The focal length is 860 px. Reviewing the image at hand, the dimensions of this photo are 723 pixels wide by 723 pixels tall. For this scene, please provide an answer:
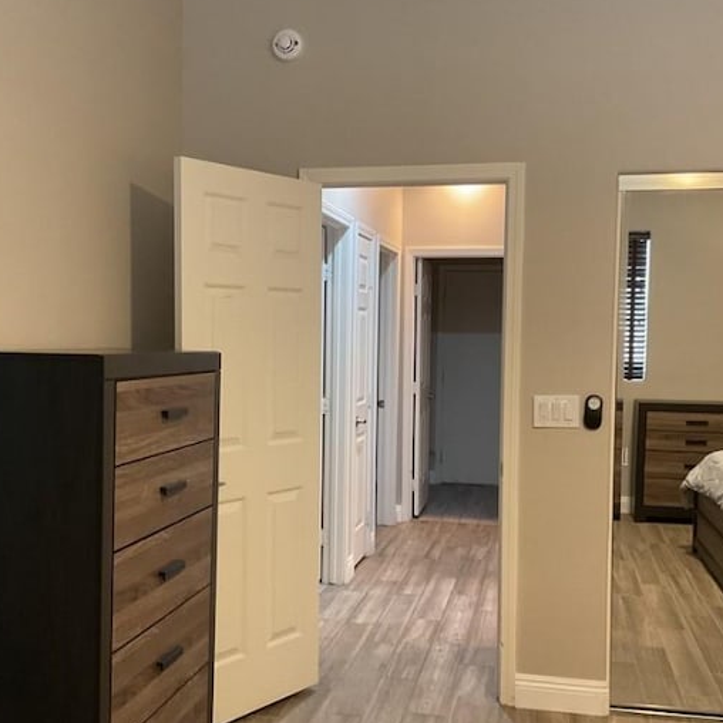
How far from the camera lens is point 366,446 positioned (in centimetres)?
553

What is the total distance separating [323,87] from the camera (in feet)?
11.0

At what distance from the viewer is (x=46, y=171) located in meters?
2.57

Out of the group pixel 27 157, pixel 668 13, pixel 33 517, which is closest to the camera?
pixel 33 517

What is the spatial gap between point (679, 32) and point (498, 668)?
2.47 m

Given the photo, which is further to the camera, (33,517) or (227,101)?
(227,101)

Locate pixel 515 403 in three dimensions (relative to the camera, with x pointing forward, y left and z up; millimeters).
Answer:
(3222, -579, -158)

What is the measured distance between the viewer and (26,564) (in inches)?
80.2

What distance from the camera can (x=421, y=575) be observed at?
16.6 feet

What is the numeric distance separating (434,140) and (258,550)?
1.67 m

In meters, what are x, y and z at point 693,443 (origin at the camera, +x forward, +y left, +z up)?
(3.30, -1.27, -0.31)

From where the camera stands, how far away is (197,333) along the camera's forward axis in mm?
2863

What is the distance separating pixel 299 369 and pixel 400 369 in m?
3.04

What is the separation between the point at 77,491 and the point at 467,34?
88.7 inches

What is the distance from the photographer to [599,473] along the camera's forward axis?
3.20 metres

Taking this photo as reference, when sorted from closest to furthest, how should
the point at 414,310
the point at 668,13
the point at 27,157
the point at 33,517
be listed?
the point at 33,517
the point at 27,157
the point at 668,13
the point at 414,310

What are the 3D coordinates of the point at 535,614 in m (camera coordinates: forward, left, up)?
(3.25, -0.66, -0.96)

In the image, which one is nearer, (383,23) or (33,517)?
(33,517)

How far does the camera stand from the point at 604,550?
126 inches

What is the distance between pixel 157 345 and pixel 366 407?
91.8 inches

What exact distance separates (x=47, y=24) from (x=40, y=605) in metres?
1.69

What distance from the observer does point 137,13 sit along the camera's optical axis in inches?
123
